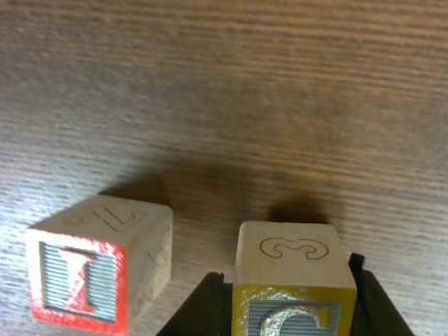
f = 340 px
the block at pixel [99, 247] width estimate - 0.044 m.
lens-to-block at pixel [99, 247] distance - 0.089 m.
